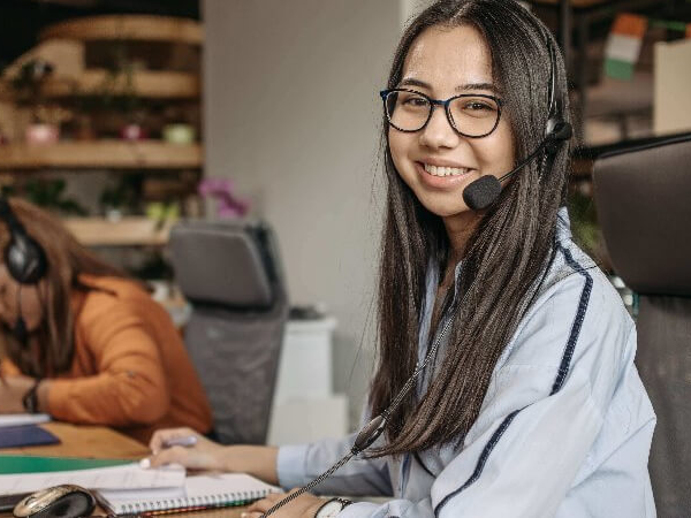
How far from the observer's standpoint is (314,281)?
369 cm

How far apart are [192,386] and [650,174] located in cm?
127

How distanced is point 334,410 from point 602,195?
7.68 feet

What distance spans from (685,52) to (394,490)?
1.68m

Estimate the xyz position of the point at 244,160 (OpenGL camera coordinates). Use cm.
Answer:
(-47, 46, -427)

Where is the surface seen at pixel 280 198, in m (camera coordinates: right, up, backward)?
(-0.28, 0.26, -3.95)

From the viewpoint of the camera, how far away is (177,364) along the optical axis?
6.67 ft

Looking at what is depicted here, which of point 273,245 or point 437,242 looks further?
point 273,245

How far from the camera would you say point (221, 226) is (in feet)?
6.88

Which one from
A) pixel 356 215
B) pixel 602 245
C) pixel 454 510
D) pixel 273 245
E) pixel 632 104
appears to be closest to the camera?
pixel 454 510

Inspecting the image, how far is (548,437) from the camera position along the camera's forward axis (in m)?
0.82

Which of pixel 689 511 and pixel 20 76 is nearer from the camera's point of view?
pixel 689 511

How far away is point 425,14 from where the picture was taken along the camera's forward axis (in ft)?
3.39

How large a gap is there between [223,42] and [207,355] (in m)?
2.58

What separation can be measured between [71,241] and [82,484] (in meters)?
0.96

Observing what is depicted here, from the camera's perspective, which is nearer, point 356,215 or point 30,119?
point 356,215

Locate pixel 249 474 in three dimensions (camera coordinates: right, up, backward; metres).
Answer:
(-0.14, -0.32, -1.37)

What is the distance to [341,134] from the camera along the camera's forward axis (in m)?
3.46

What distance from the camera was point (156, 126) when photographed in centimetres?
482

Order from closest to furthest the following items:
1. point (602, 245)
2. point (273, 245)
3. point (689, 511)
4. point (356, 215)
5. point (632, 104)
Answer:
point (689, 511)
point (602, 245)
point (273, 245)
point (356, 215)
point (632, 104)

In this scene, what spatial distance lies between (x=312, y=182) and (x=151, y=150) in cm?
120

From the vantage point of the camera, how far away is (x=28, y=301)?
2028 mm

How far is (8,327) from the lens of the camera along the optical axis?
2092 millimetres
